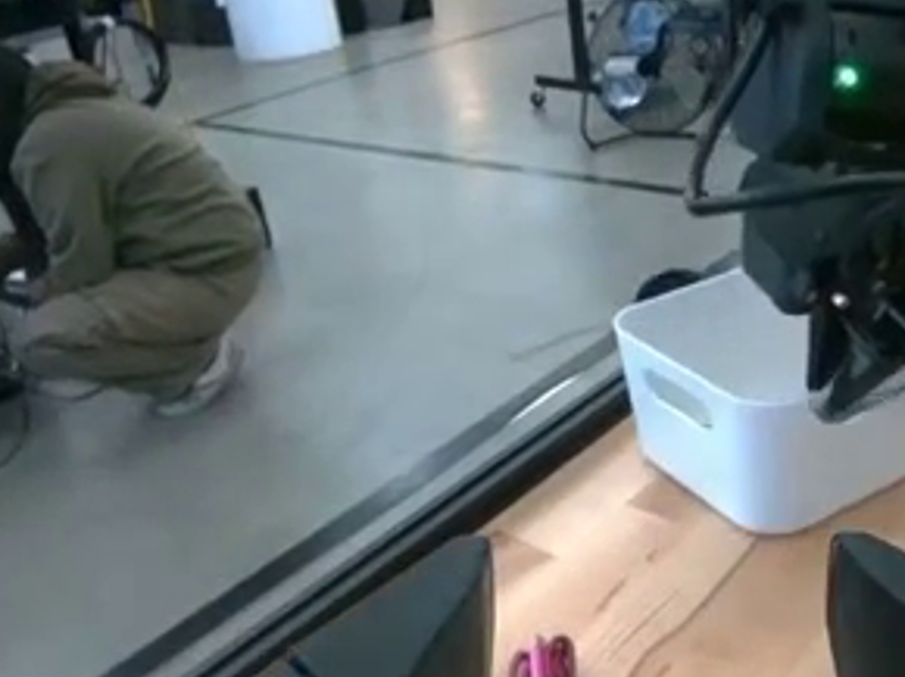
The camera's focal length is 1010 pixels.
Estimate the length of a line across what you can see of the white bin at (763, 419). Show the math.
Physical size: about 16.9 cm
Edge pixels: (624, 310), (883, 489)
Size in the image = sqrt((883 - 624)^2 + (489 - 310)^2) = 315 px
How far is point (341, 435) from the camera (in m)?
2.256
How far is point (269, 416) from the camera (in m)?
2.363
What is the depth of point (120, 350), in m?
2.089
